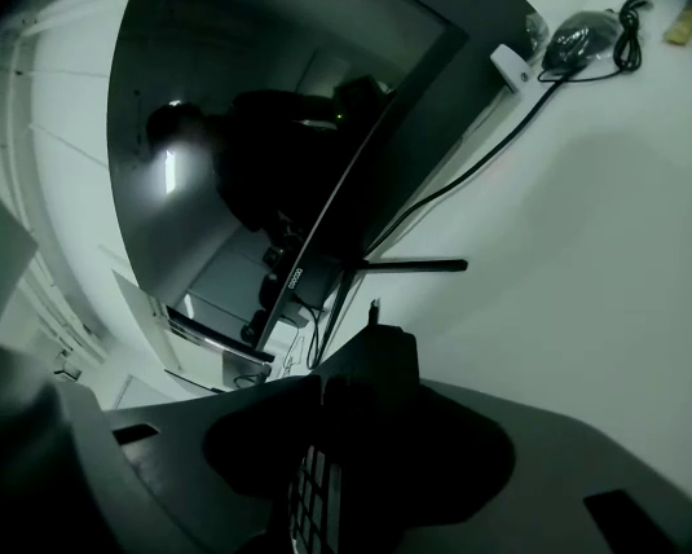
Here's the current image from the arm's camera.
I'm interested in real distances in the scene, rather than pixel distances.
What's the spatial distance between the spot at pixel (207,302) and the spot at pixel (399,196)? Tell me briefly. That's roughly 40.1 cm.
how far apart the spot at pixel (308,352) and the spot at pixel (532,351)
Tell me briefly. 43.7 cm or so.
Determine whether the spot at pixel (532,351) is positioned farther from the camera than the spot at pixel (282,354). no
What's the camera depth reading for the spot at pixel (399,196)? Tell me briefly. Somewhere near 28.0 cm.
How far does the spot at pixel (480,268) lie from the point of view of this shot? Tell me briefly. Its depth is about 13.4 cm.
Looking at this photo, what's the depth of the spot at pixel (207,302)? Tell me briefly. Approximately 34.9 cm.
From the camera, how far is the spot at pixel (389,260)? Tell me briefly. Roughly 28.4 cm.
